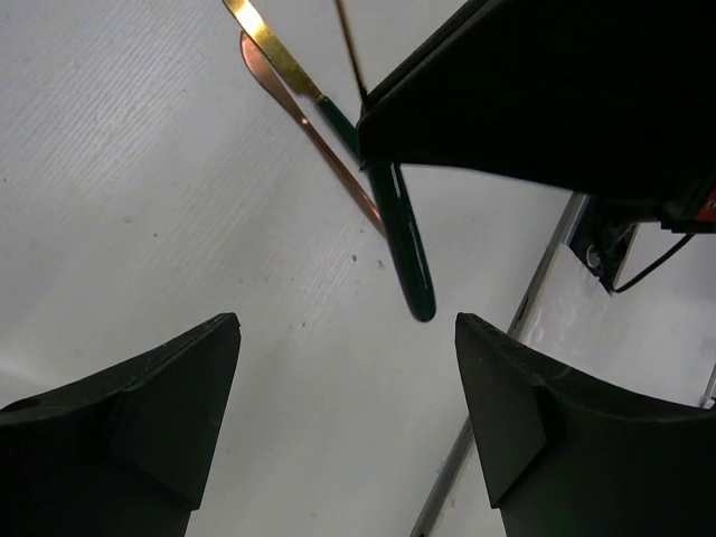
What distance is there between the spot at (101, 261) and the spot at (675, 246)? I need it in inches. 27.8
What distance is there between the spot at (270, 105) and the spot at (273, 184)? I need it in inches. 2.3
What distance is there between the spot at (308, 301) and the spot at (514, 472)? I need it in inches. 10.7
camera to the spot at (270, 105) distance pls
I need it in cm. 32.7
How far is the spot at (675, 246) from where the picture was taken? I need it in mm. 621
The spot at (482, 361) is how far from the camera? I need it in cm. 11.5
